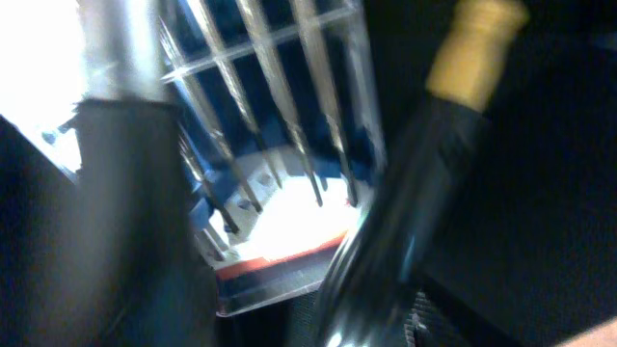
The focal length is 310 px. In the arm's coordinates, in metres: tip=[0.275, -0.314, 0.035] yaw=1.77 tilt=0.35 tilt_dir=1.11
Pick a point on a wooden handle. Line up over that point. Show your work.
Wooden handle: pixel (472, 56)
Going straight down, the gripper lands at: (293, 240)
Gap right in the image ≈ 0.046 m
Gap up in the image ≈ 0.061 m
Image right, in the arm's axes = (cos(yaw), sin(yaw)) = (cos(1.77), sin(1.77)) = (-0.198, 0.980)
Image up, in the arm's axes = (-sin(yaw), cos(yaw)) = (-0.980, -0.198)
Move = gap right × image right + gap up × image up = 0.046 × (-0.198, 0.980) + 0.061 × (-0.980, -0.198) = (-0.069, 0.033) m
Target = tip + move = (0.275, -0.314) + (-0.069, 0.033) = (0.206, -0.281) m
Length of the move = √((-0.069)² + 0.033²) = 0.076 m
Lined up before the move (within 0.02 m)? 0.076 ≥ 0.02, so no
